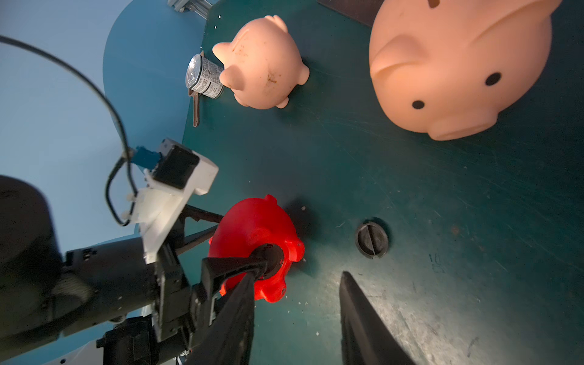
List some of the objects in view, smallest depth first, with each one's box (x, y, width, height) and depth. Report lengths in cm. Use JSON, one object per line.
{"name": "pink piggy bank", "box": [369, 0, 192, 140], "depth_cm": 12.2}
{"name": "pink piggy bank", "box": [213, 15, 96, 94], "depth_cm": 27.0}
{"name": "metal can", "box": [186, 54, 37, 45], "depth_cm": 46.0}

